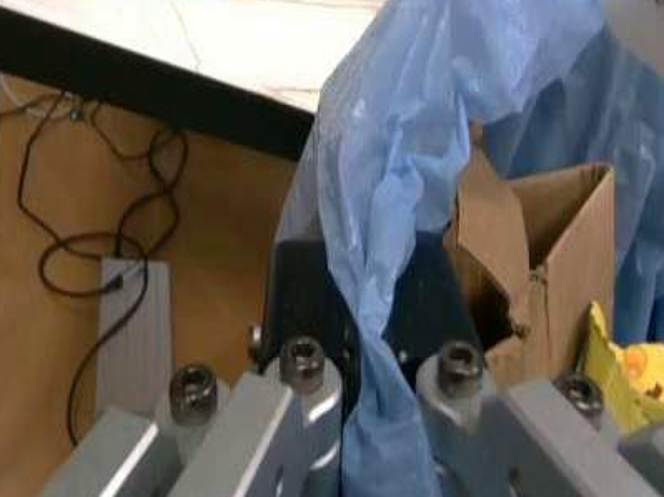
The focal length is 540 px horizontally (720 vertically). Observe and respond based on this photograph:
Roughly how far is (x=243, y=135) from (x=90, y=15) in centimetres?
10.4

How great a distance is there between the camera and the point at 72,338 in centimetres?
98.3

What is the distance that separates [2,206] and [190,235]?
0.381 meters

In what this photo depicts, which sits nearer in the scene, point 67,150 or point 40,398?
point 40,398

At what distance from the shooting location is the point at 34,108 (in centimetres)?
120.2

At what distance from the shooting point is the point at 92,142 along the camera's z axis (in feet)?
4.010

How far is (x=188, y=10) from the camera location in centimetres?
33.0

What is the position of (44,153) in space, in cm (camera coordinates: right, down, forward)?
(-63.4, -15.6, 115.3)

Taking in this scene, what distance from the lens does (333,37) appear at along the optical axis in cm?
36.9

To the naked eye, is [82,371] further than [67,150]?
No

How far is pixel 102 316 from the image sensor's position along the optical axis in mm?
988

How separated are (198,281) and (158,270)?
3.83 inches

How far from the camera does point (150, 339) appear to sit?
3.301 feet

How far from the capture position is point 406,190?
12.3cm

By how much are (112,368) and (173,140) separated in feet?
1.689

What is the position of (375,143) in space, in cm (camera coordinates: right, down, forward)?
(1.0, -1.8, 12.4)

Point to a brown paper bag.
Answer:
(533,241)

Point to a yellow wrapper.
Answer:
(659,383)

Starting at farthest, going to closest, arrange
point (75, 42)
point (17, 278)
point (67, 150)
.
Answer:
point (67, 150) > point (17, 278) > point (75, 42)
